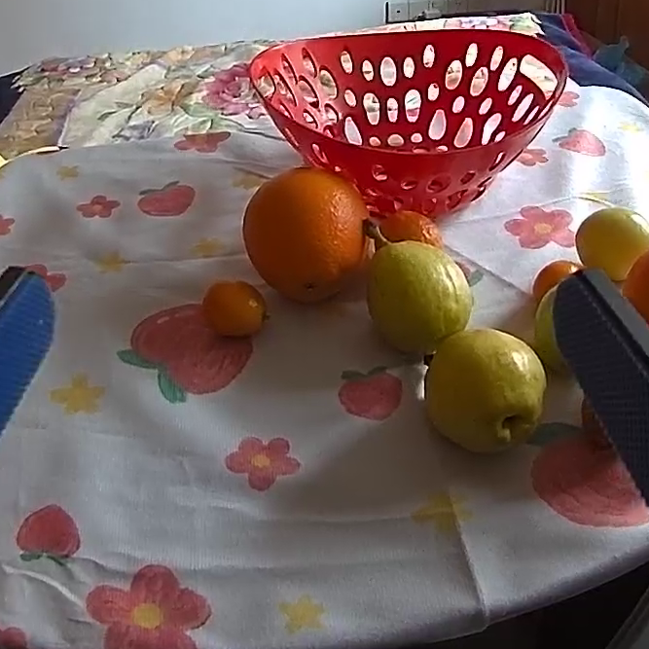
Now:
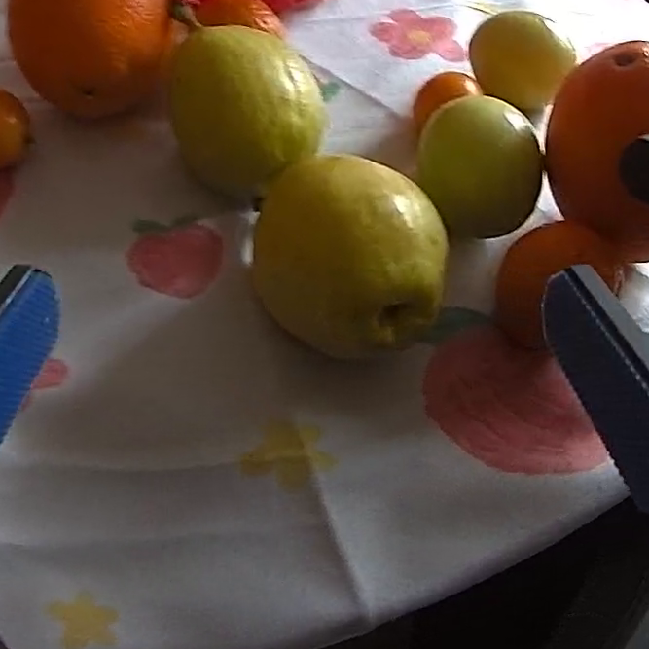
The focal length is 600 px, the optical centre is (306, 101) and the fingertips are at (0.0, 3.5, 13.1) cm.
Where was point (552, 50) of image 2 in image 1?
[635, 237]
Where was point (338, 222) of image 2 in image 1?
[477, 369]
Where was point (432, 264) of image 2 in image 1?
[534, 391]
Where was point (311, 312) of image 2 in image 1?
[461, 424]
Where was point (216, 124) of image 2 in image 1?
[402, 311]
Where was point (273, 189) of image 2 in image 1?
[439, 350]
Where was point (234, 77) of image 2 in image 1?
[413, 280]
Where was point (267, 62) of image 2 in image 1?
[433, 269]
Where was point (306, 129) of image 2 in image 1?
[460, 312]
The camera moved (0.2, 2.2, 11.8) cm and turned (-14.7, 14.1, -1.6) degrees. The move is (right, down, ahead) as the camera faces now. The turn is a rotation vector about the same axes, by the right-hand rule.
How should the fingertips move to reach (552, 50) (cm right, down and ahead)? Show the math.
In image 1: (635, 237)
Lens distortion: too large to triangulate
Estimated depth ≈ 26.0 cm
Right of the camera ≈ 11.3 cm
Down from the camera ≈ -2.4 cm
Offset = (right, down, depth) - fingertips = (11.3, -2.4, 26.0) - (0.0, 3.5, 13.1) = (11.3, -5.9, 12.9) cm
Between the fingers? no
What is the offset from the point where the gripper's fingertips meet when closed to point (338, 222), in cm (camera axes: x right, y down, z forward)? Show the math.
In image 1: (477, 369)
Lens distortion: too large to triangulate
Estimated depth ≈ 15.3 cm
Right of the camera = (x - centre x) × depth / focal length = (338 - 306) × 15.3 / 600 = 0.8 cm
Down from the camera = (y - centre y) × depth / focal length = (222 - 101) × 15.3 / 600 = 3.1 cm
Offset = (right, down, depth) - fingertips = (0.8, 3.1, 15.3) - (0.0, 3.5, 13.1) = (0.8, -0.4, 2.2) cm
Between the fingers? no
